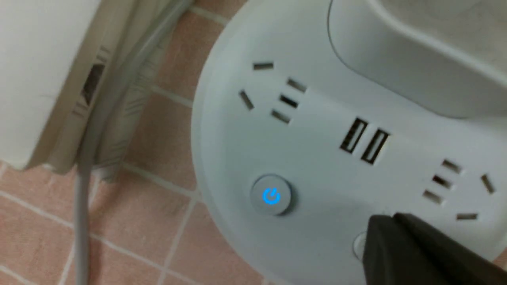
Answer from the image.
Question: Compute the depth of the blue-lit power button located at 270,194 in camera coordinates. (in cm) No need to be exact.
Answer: 14 cm

